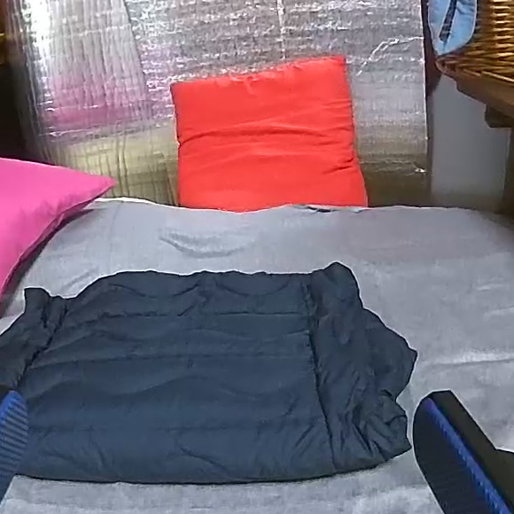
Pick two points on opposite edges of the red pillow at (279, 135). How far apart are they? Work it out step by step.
True size: about 39.1 cm
Opposite edges: (178, 142), (354, 130)
Apparent size = sqrt((354 - 178)^2 + (142 - 130)^2) = 176 px
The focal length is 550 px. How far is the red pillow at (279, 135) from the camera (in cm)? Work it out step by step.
Depth = focal length * true size / apparent size = 550 * 39.1 / 176 = 122.2 cm
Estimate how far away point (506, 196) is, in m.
1.264
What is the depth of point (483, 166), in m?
1.258
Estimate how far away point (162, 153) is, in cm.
135.1
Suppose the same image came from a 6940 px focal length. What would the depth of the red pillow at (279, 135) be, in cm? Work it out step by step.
Depth = focal length * true size / apparent size = 6940 * 39.1 / 176 = 1541.8 cm
